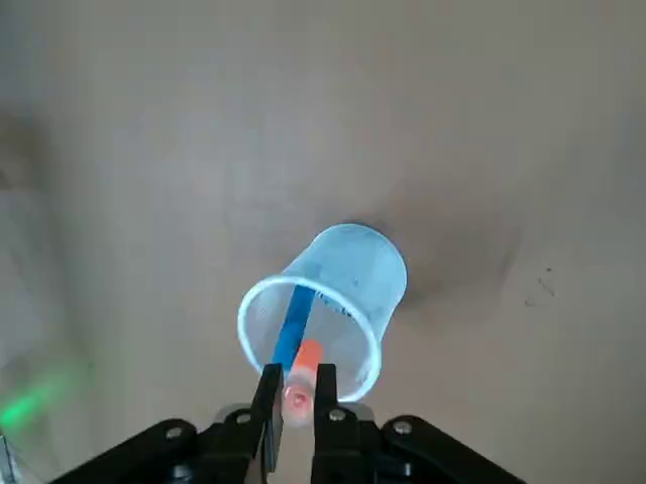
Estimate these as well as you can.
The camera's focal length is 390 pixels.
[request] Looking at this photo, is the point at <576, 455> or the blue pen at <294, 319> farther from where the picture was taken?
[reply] the point at <576, 455>
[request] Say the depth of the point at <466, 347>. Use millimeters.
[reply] 298 mm
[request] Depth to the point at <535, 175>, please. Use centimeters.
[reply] 24 cm
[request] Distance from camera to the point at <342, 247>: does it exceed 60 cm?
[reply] no
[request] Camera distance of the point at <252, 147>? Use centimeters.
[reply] 30 cm
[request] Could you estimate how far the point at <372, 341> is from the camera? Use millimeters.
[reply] 209 mm
